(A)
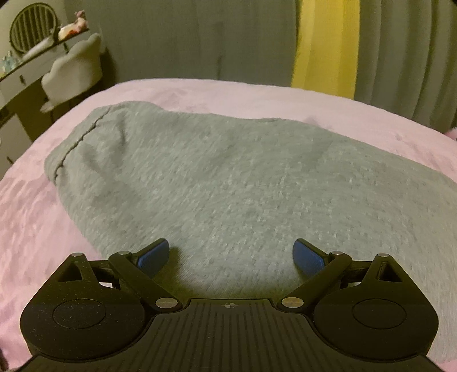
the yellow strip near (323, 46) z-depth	73.8 cm
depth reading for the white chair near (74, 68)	81.9 cm
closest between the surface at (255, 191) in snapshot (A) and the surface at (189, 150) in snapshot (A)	The surface at (255, 191) in snapshot (A)
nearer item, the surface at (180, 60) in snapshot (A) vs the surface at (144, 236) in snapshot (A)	The surface at (144, 236) in snapshot (A)
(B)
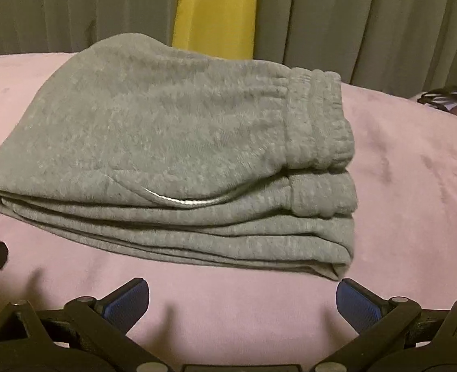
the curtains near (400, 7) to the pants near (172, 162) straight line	117.1 cm
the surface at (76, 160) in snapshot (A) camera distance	19.6 cm
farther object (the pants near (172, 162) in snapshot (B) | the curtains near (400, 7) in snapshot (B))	The curtains
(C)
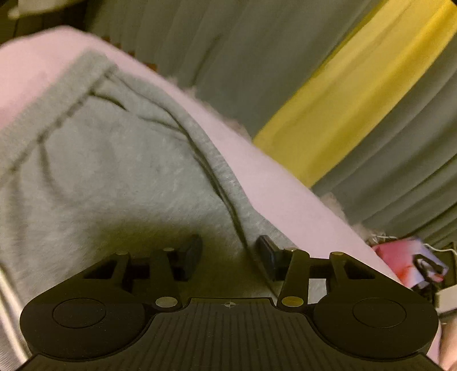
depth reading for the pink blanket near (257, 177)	23.9 cm
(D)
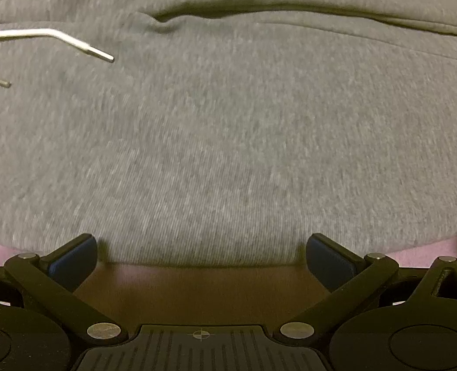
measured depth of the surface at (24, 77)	21.4 cm
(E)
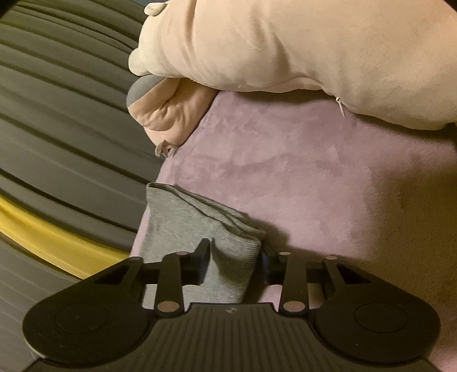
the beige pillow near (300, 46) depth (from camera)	9.4 cm
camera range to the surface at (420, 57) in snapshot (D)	28.8 cm
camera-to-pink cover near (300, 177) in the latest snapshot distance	17.1 cm
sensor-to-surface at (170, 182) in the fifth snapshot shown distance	40.0 cm
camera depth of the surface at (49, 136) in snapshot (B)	23.4 cm
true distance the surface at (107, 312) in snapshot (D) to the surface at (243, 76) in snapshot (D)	18.9 cm
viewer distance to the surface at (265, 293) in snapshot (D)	17.2 cm
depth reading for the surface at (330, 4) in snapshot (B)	93.6 cm
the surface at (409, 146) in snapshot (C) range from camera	64.7 cm
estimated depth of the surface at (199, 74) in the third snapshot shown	86.8 cm
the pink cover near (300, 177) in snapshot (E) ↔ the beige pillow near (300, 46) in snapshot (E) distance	10.5 cm
